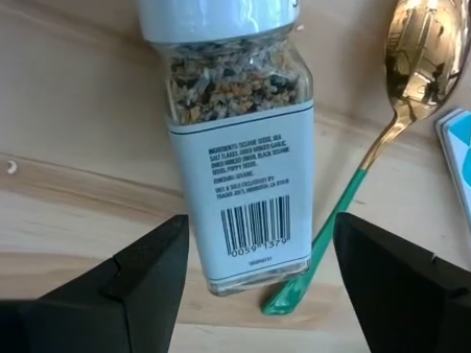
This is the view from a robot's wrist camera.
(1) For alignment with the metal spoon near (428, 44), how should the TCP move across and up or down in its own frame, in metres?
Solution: 0.064 right, 0.056 up
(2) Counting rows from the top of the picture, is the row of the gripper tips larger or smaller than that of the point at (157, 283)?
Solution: smaller
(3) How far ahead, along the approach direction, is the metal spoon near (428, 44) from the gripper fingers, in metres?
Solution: 0.039
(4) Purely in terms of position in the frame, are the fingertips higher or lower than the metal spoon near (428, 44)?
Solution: lower
